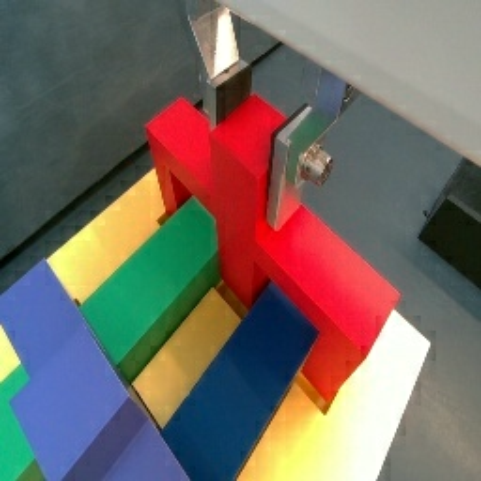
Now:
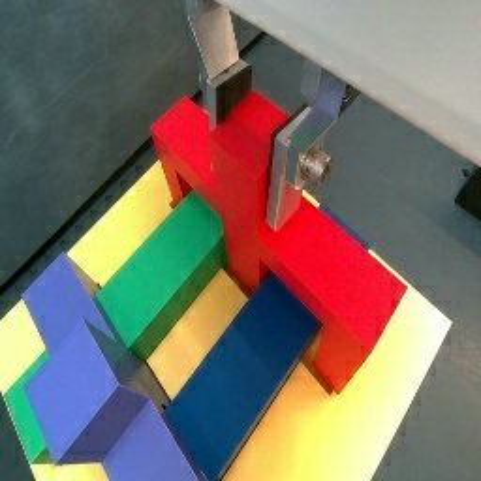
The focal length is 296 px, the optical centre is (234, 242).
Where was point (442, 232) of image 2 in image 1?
[409, 263]
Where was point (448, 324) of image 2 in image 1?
[427, 343]
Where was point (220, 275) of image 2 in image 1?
[212, 293]
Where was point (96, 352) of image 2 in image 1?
[101, 359]
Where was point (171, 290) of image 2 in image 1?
[166, 304]
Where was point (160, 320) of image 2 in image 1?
[152, 336]
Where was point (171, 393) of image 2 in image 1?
[160, 417]
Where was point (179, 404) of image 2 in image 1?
[177, 425]
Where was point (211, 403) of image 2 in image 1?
[212, 422]
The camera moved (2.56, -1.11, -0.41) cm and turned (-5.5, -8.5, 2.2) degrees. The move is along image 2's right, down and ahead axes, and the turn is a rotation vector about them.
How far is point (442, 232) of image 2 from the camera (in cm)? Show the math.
Match in image 1: (409, 263)
Lens distortion: small
Without the rotation = (409, 263) rotated by (5.5, 8.5, -2.2) degrees = (474, 227)
Parallax in x = 474 - 442 = 32 px
Pixels from centre = 474 - 234 = 240 px
Depth = (focal length * move right - pixels from centre * move ahead) / parallax = (296 * 2.56 - 240 * (-0.41)) / 32 = (757.76 - (-98.4)) / 32 = 856.16 / 32 = 26.8 cm
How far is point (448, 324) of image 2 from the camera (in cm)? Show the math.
Match in image 1: (427, 343)
Lens distortion: small, but non-square pixels can throw off triangulation
Depth ~ 18.5 cm
